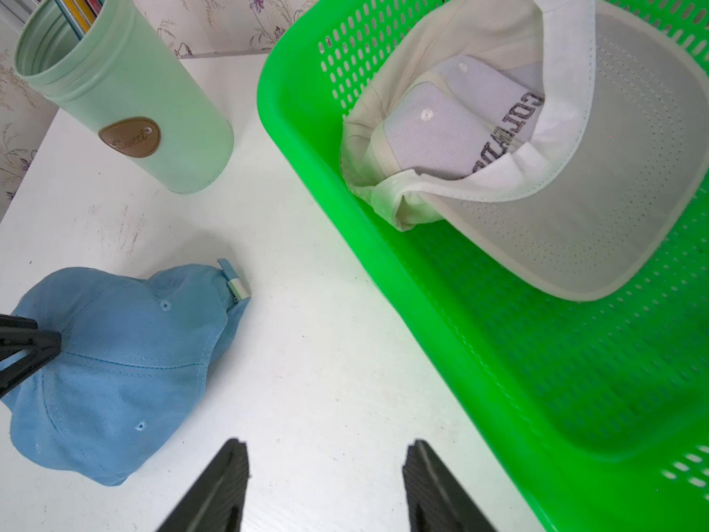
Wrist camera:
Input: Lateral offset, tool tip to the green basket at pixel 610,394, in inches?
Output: Right: 7 in.
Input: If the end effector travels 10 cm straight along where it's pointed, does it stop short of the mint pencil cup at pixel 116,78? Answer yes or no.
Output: Yes.
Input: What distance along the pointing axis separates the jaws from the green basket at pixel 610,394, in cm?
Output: 8 cm.
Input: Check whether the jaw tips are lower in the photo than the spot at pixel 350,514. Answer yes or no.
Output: No.
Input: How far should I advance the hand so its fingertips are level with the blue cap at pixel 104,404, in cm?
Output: 8 cm.
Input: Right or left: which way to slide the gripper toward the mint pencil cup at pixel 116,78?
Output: Left.
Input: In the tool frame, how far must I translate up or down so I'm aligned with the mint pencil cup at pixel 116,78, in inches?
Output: Up: 4 in.
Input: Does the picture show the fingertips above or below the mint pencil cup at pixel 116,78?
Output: Below.
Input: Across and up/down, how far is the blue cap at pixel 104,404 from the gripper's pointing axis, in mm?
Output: Left: 143 mm / down: 73 mm.
